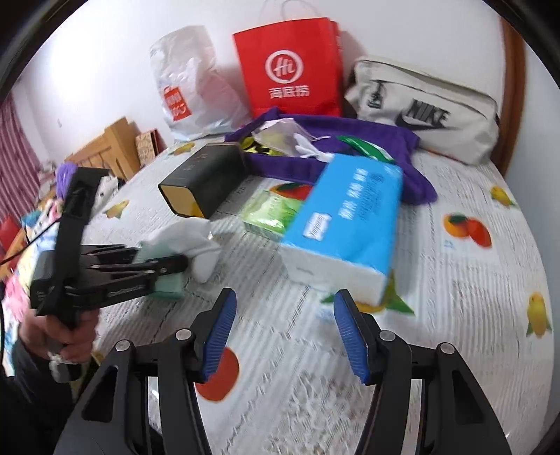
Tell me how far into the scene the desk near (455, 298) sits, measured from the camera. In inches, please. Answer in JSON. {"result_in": 6}
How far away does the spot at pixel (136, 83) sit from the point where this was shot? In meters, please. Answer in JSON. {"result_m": 0.57}
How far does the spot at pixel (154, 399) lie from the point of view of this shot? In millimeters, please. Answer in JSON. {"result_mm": 131}
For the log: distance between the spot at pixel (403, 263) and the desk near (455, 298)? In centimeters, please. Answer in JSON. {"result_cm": 7}
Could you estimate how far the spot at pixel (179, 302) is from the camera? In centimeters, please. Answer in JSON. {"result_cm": 20}
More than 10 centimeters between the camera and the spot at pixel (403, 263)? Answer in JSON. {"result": true}
